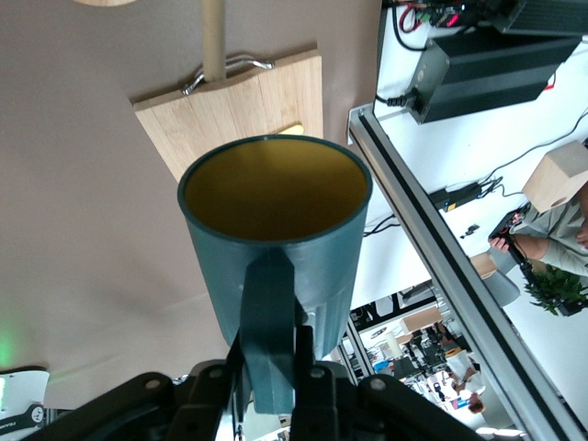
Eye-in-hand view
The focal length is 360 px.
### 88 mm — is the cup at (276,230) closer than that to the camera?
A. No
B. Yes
A. No

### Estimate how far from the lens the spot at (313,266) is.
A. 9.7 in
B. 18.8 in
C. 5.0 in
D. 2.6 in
C. 5.0 in

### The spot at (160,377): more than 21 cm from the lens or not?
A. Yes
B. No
B. No

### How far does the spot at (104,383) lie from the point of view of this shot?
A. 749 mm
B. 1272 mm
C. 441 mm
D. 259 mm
B. 1272 mm

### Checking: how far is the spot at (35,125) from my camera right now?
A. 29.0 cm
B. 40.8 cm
B. 40.8 cm

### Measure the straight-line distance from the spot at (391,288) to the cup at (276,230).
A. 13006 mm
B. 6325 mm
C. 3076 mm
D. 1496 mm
D. 1496 mm

